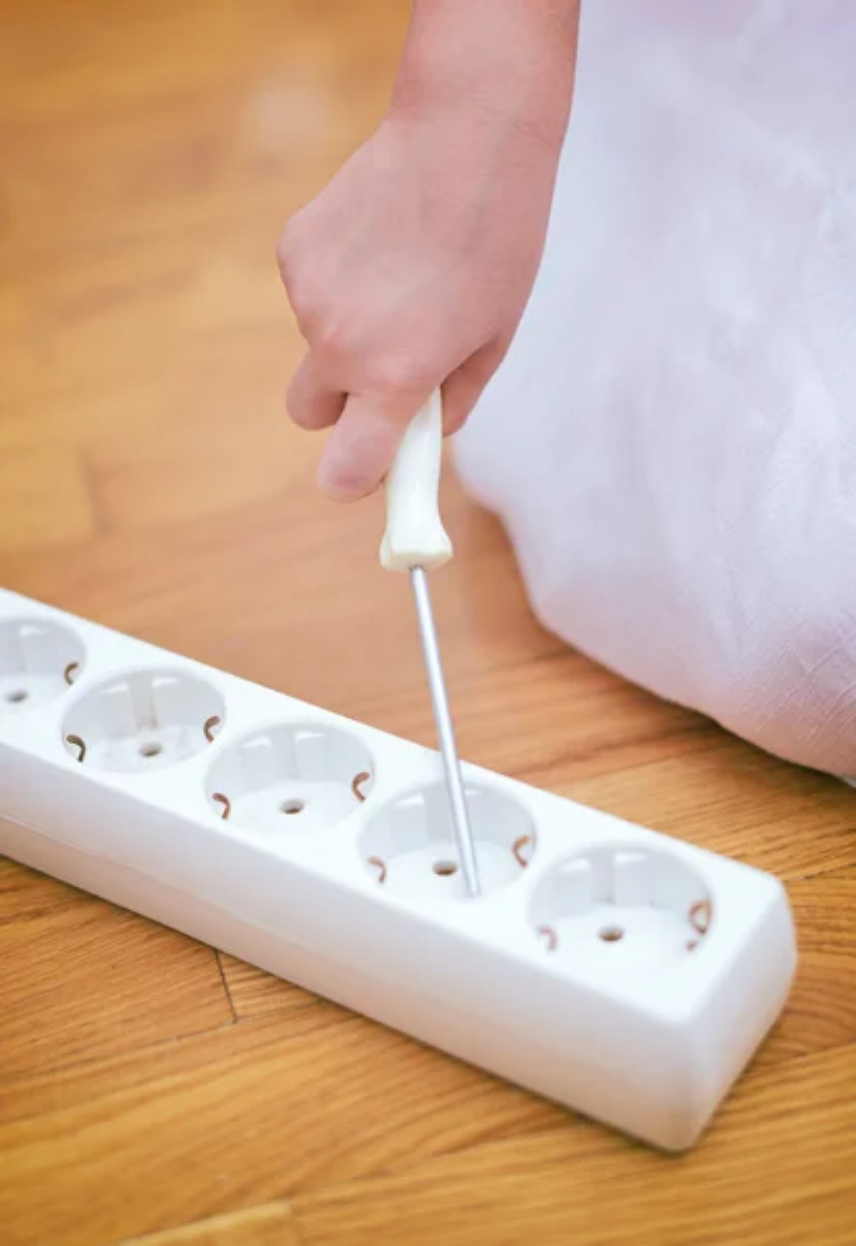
Give me the depth of the socket hole at (622, 908).
A) 0.33 m
B) 0.60 m
=> B
How much distance separates the camera from the surface at (491, 300)?
A) 0.63 m
B) 0.27 m
C) 0.41 m
D) 0.96 m
=> A
Tell me the distance from the viewpoint to the screwdriver at (418, 557).
A) 0.62 m
B) 0.39 m
C) 0.24 m
D) 0.99 m
=> A
From this vantage point, how far off is the surface at (92, 530)?
A) 0.28 m
B) 0.79 m
C) 1.32 m
D) 0.47 m
=> B
Is the surface at (807, 698) more distant from the camera than 1.3 m?
A) Yes
B) No
=> B
Guess how far the surface at (73, 979) is from the lens.
A) 0.32 m
B) 0.63 m
C) 1.25 m
=> B
What's the length of the vector from the screwdriver at (418, 557) to the surface at (73, 979)?
A) 0.21 m
B) 0.36 m
C) 0.12 m
=> C
